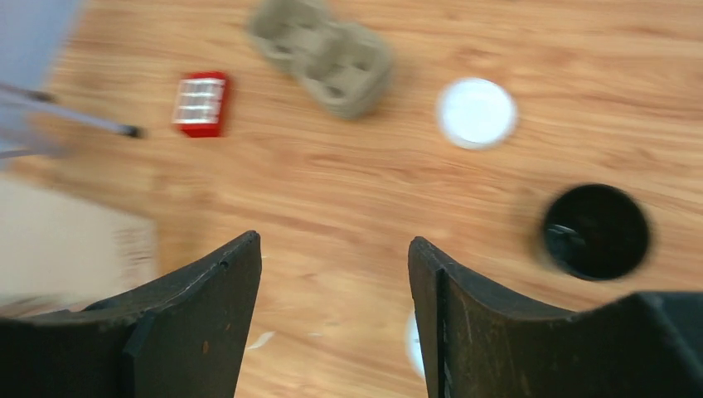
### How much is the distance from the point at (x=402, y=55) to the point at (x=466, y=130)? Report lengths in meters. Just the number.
0.162

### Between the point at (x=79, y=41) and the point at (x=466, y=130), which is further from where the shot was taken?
point at (x=79, y=41)

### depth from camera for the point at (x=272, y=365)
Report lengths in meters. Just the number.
0.439

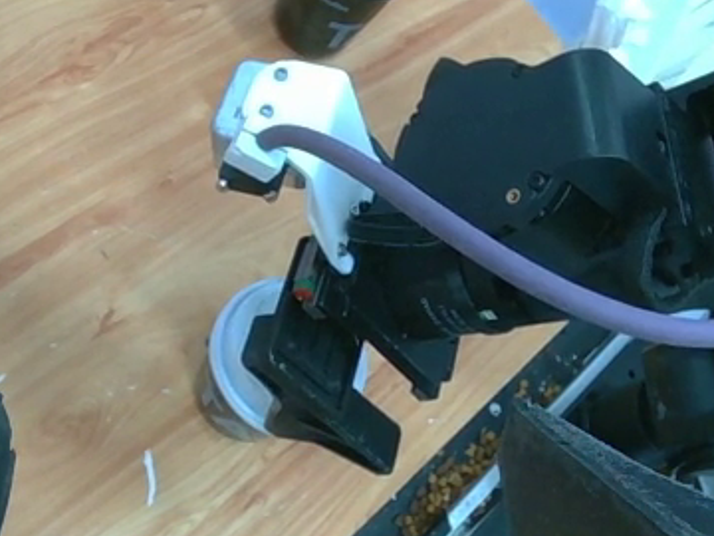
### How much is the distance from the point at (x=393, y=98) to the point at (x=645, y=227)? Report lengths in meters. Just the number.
0.463

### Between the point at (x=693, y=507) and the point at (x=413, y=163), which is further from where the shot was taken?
point at (x=413, y=163)

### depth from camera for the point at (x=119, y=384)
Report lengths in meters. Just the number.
0.518

